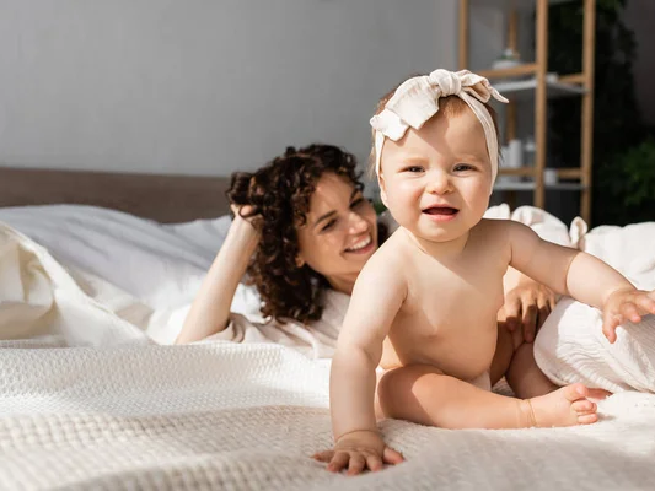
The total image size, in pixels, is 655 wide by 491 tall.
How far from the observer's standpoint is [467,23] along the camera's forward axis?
11.2 ft

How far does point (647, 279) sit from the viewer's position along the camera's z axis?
1207mm

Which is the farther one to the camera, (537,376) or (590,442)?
(537,376)

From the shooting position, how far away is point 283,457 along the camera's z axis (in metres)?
0.72

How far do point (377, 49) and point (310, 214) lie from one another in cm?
185

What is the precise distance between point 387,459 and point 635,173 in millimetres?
3174

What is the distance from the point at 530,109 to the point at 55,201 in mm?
2731

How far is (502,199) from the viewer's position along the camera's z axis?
3.80m

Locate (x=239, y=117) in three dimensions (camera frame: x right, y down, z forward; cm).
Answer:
(-31, -45, 253)

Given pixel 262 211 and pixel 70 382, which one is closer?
pixel 70 382

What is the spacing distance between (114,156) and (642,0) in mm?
4024

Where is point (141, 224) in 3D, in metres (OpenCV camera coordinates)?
(-0.47, -0.05, 1.80)

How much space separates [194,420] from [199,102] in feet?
5.59

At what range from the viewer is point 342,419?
2.55 ft

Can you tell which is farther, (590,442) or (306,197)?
(306,197)

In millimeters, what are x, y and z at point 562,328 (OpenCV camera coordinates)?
(323, 114, 985)

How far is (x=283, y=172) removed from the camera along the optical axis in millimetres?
1437

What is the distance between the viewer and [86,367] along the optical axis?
3.31 ft

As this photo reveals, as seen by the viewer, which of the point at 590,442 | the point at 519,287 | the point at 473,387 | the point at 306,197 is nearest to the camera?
the point at 590,442

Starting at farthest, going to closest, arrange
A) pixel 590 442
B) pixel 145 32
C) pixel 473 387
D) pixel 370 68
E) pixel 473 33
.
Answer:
pixel 473 33 → pixel 370 68 → pixel 145 32 → pixel 473 387 → pixel 590 442

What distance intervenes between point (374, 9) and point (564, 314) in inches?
91.4

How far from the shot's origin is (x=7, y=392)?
3.08 ft

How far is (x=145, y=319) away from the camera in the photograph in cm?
153
